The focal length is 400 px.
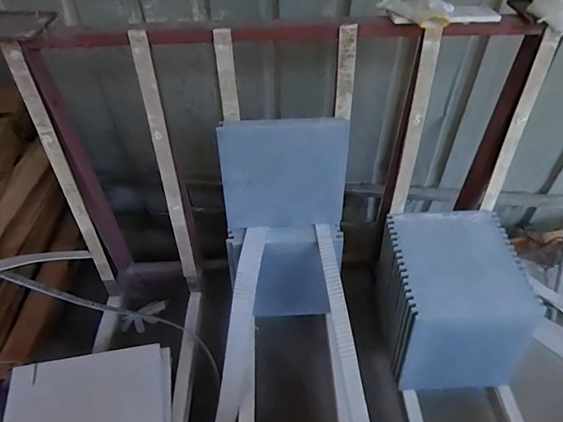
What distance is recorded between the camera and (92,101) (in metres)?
1.185

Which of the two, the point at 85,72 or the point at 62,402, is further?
the point at 62,402

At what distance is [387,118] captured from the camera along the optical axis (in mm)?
1398

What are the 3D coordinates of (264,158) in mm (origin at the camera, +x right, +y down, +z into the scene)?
(-43, -134, 1029)

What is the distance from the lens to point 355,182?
1558mm

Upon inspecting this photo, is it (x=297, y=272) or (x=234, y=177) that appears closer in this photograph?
(x=234, y=177)

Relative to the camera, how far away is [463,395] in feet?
3.619

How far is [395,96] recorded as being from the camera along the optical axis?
4.287 ft

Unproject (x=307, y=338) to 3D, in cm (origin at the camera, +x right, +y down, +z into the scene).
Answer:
(8.1, 39.6, 125.1)

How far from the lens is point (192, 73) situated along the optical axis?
123.3 cm

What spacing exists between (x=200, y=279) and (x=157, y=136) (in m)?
0.607

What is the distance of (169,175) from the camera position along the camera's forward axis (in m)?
1.075

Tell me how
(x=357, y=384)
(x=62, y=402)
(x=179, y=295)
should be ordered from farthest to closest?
1. (x=179, y=295)
2. (x=62, y=402)
3. (x=357, y=384)

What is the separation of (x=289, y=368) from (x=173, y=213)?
23.44 inches

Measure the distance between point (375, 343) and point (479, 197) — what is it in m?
0.541

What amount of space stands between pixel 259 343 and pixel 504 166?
869mm

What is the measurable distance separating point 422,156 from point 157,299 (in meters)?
1.139

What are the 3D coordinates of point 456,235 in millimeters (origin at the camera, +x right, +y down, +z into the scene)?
(477, 67, 1098)

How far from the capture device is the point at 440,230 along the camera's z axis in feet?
3.655

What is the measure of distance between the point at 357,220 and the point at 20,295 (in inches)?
47.02

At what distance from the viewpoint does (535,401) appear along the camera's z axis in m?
1.329

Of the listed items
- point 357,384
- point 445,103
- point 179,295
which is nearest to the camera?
point 357,384

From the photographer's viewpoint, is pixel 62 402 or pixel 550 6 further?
pixel 62 402
